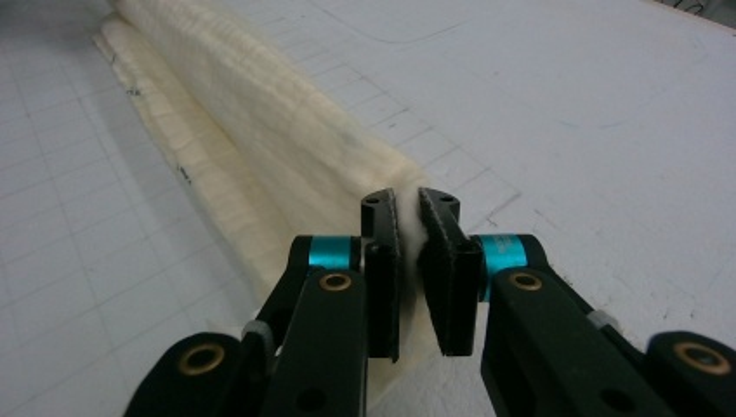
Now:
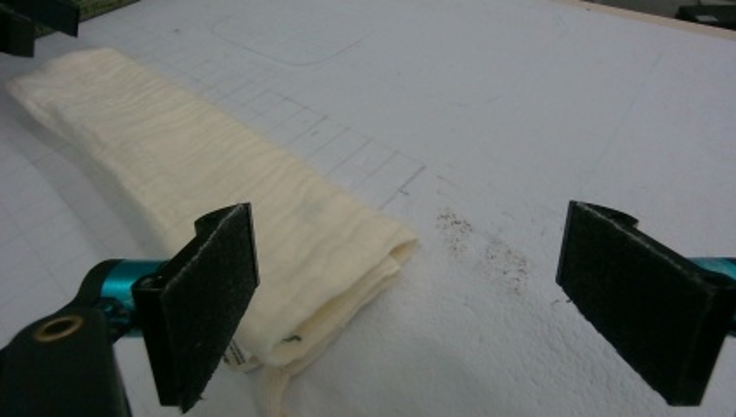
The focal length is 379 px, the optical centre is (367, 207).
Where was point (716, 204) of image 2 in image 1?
out of view
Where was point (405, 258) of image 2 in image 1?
hidden
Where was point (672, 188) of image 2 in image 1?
out of view
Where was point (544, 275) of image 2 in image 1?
hidden
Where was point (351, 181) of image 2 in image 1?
hidden
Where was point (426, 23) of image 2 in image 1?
[533, 19]
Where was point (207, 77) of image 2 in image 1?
[279, 36]
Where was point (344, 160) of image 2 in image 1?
[423, 166]
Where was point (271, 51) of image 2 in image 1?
[353, 20]
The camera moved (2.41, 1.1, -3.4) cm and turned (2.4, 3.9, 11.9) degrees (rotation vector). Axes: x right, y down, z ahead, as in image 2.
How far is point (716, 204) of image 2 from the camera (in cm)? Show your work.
In image 1: out of view, so can't triangulate
Estimated depth ≈ 18.4 cm
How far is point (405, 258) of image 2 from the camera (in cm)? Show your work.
In image 1: hidden, so can't triangulate
Estimated depth ≈ 17.2 cm
